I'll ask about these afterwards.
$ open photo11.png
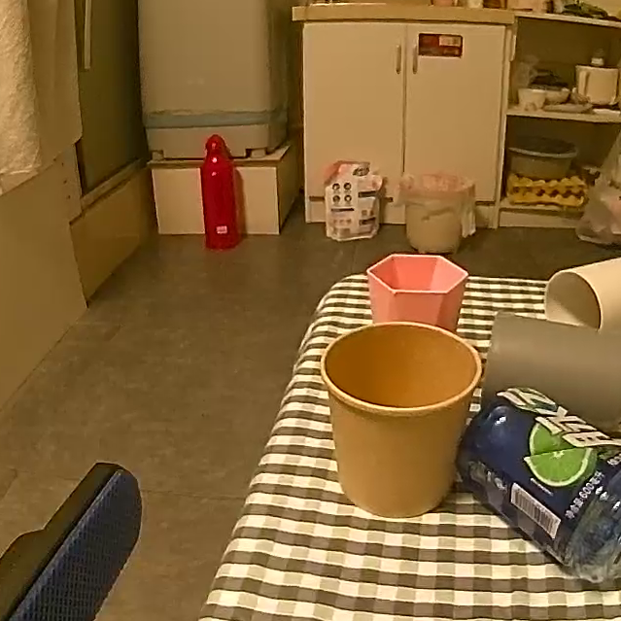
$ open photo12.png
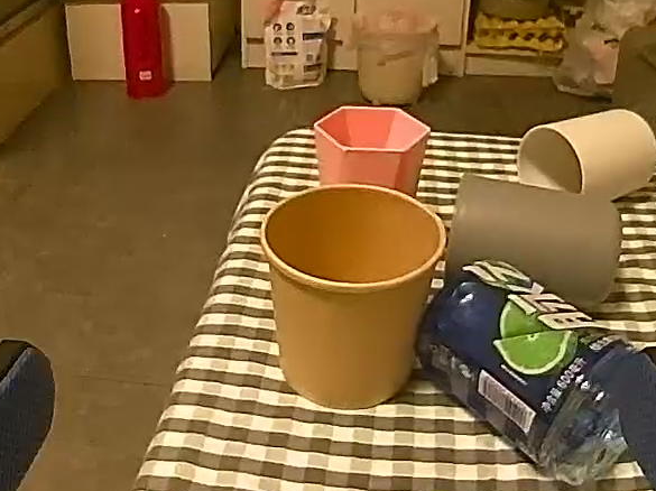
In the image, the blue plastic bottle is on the right.
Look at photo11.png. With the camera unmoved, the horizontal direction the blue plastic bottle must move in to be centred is left.
